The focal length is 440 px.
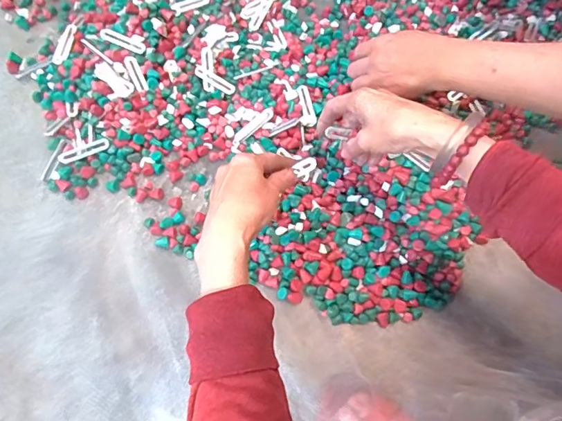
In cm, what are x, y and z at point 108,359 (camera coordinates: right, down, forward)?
(-18.3, 15.8, 47.0)

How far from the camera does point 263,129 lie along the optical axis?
57.1 cm

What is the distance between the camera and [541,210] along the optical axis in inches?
13.41

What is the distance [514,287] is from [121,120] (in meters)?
0.514

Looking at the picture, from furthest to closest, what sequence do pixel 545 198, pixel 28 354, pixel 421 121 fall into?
1. pixel 28 354
2. pixel 421 121
3. pixel 545 198

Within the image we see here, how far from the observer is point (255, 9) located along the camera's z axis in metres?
0.607

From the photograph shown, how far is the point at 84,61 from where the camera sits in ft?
1.832

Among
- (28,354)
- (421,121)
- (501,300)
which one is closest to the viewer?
(421,121)

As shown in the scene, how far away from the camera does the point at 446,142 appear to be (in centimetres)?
36.9

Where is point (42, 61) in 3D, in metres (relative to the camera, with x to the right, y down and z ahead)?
(-0.308, -0.193, 0.573)

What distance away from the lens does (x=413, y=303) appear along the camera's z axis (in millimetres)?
513

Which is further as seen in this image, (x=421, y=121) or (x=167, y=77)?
(x=167, y=77)

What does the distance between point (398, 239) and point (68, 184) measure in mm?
403

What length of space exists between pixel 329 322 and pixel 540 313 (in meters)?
0.242

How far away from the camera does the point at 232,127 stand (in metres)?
0.569

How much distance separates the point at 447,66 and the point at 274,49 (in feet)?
0.787

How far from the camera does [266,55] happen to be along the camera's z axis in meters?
0.603

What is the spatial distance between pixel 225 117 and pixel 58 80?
21.6cm

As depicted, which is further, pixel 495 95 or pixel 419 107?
pixel 495 95

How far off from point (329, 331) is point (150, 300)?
201mm

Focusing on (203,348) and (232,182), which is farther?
(232,182)

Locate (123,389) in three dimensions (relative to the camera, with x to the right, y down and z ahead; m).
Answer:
(-0.165, 0.188, 0.466)

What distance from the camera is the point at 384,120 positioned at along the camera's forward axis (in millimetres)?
396
